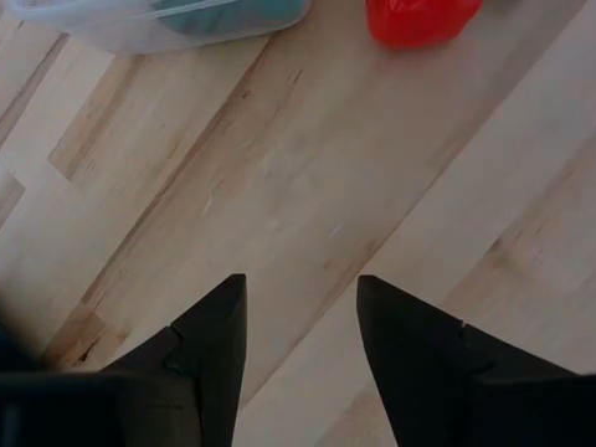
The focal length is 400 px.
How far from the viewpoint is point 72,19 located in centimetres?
20.6

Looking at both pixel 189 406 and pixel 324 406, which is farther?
pixel 324 406

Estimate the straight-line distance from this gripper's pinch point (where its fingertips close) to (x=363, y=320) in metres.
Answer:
0.017

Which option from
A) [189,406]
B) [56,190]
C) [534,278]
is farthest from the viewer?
[56,190]

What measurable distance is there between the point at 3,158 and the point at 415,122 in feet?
1.022

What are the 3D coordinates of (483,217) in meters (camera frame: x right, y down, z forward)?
(0.106, -0.003, 0.238)

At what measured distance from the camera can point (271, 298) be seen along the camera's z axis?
0.846 ft

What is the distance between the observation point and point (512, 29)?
0.239 m

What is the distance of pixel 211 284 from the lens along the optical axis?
26.5 cm

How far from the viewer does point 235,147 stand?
0.266m

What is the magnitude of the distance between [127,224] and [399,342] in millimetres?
244

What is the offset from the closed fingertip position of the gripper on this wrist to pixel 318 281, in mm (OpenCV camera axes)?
(11, 16, 143)

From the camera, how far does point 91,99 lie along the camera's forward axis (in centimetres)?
28.9

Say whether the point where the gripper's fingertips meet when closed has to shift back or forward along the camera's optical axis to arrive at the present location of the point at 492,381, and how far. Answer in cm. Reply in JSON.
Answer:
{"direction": "back", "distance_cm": 5.3}

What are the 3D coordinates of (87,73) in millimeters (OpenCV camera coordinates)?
(-159, -113, 291)

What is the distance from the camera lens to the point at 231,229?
0.867ft

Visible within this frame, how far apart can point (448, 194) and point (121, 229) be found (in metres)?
0.219

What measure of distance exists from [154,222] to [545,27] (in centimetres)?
26.6

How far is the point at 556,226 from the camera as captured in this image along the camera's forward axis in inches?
9.10

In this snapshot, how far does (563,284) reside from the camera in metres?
0.230

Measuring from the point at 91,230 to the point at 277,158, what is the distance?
148 mm

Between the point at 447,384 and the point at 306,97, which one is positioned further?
the point at 306,97

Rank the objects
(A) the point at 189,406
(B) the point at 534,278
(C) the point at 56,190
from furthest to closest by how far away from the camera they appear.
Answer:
(C) the point at 56,190 > (B) the point at 534,278 > (A) the point at 189,406

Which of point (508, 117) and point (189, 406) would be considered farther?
point (508, 117)

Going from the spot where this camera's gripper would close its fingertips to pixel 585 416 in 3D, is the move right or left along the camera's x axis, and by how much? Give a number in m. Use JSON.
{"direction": "right", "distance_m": 0.027}

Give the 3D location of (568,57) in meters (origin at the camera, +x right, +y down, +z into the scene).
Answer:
(0.149, -0.092, 0.233)

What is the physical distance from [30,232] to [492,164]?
0.325 metres
